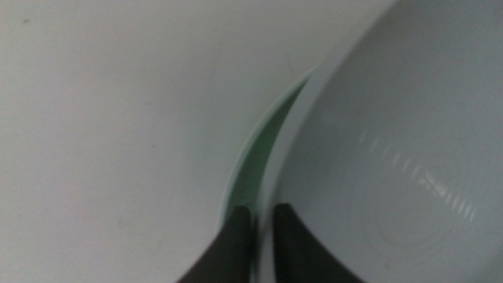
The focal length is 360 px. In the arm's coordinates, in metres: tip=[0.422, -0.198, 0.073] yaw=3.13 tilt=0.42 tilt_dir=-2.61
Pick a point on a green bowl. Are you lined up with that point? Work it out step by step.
Green bowl: pixel (255, 153)
Spot straight below the gripper: (221, 193)
Error right in the image ≈ 0.017 m
Error up in the image ≈ 0.018 m
Image right, in the arm's axes = (cos(yaw), sin(yaw)) = (cos(3.13), sin(3.13)) = (-1.000, 0.012)
Image up, in the arm's axes = (-sin(yaw), cos(yaw)) = (-0.012, -1.000)
Move = error right × image right + error up × image up = 0.017 × (-1.000, 0.012) + 0.018 × (-0.012, -1.000) = (-0.017, -0.018) m
New position = tip + move = (0.422, -0.198) + (-0.017, -0.018) = (0.405, -0.216) m
Distance to move = √((-0.017)² + (-0.018)²) = 0.025 m
Lined up (within 0.02 m)? 0.025 ≥ 0.02, so no
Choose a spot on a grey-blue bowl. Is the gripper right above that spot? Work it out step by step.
Grey-blue bowl: pixel (393, 157)
Spot straight below the gripper: (221, 193)
Error right in the image ≈ 0.074 m
Error up in the image ≈ 0.015 m
Image right, in the arm's axes = (cos(yaw), sin(yaw)) = (cos(3.13), sin(3.13)) = (-1.000, 0.012)
Image up, in the arm's axes = (-sin(yaw), cos(yaw)) = (-0.012, -1.000)
Move = error right × image right + error up × image up = 0.074 × (-1.000, 0.012) + 0.015 × (-0.012, -1.000) = (-0.074, -0.014) m
New position = tip + move = (0.422, -0.198) + (-0.074, -0.014) = (0.348, -0.212) m
Distance to move = √((-0.074)² + (-0.014)²) = 0.075 m
Lined up (within 0.02 m)? 0.075 ≥ 0.02, so no
